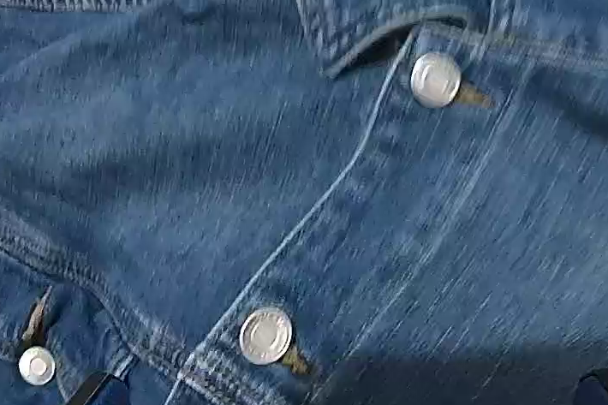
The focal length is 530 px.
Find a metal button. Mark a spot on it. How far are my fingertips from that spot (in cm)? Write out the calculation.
Where the fingertips would meet: at (354, 365), depth ~ 12.9 cm
Metal button: at (266, 331), depth ~ 14.7 cm
Forward = object depth - fingertip depth = 14.7 - 12.9 = 1.8 cm
Right of the fingertips ~ -2.5 cm
Down from the fingertips ~ -0.5 cm
Straight-line distance = sqrt(forward**2 + right**2 + down**2) = sqrt(1.8**2 + (-2.5)**2 + (-0.5)**2) = 3.1 cm
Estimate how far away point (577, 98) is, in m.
0.149
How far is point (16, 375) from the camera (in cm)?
19.3
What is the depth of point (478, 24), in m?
0.166
